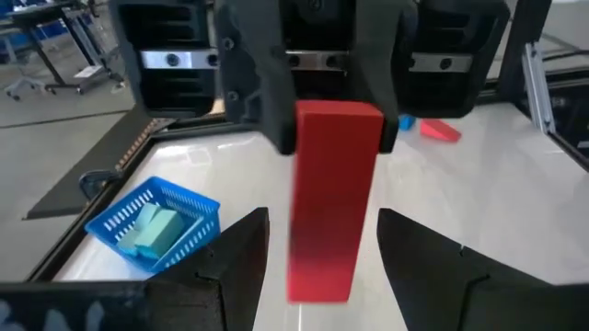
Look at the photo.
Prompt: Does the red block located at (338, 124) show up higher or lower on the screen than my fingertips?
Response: The red block located at (338, 124) is higher in the picture.

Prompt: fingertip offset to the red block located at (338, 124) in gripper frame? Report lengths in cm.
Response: Go 0.2 cm right, 3.8 cm up and 1.3 cm back.

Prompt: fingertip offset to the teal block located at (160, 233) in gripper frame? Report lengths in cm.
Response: Go 19.2 cm left, 16.0 cm down and 24.2 cm forward.

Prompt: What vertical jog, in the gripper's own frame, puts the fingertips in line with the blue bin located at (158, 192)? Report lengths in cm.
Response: In the gripper's own frame, the vertical correction needed to align with the blue bin located at (158, 192) is 13.5 cm down.

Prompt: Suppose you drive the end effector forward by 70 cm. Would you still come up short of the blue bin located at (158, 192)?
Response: No

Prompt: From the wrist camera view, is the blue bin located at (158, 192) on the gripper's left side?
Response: Yes

